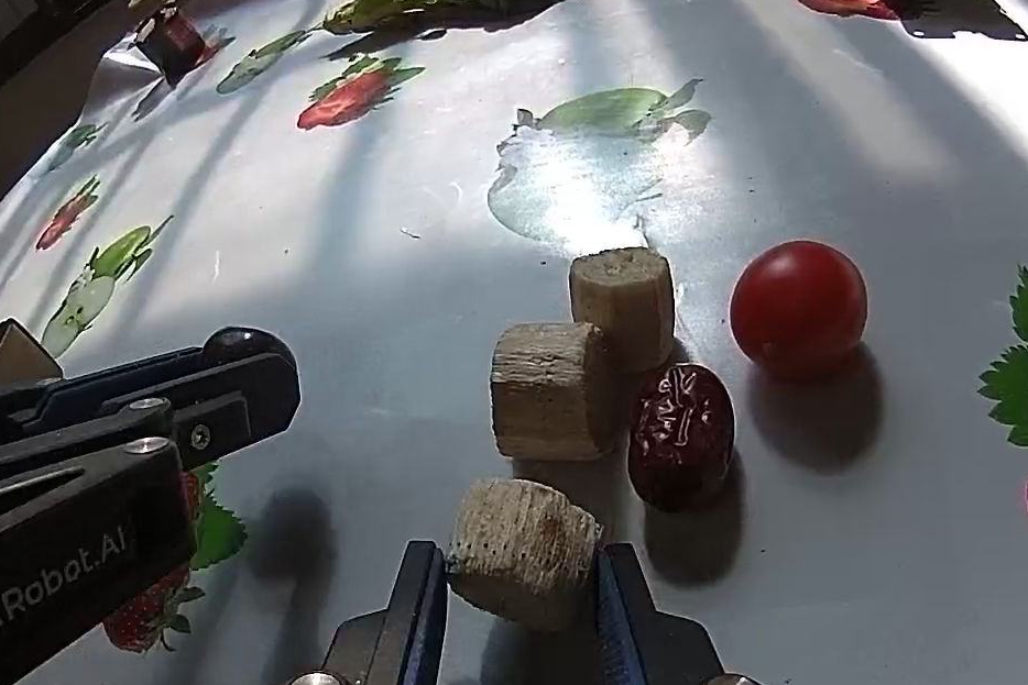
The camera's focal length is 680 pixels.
Query: is the red date over 50mm wide
(A) No
(B) Yes
Result: (A)
Query: Teleop here, how wide is the beige chunk located at 520,547 so I can set the jaws, in millimeters?
Result: 24mm
Query: How far does the beige chunk located at 520,547 lie from the point of view of this shot?
(A) 111mm
(B) 74mm
(C) 49mm
Result: (A)
